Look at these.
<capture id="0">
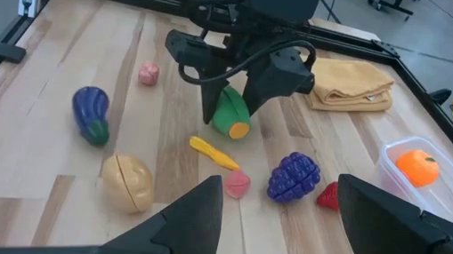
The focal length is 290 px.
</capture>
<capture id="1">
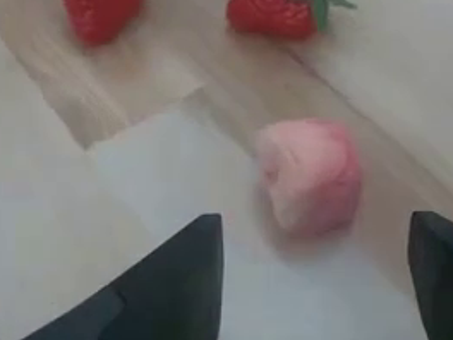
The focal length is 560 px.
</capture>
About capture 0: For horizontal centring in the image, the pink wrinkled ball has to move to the right.
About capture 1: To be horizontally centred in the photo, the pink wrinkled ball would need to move left.
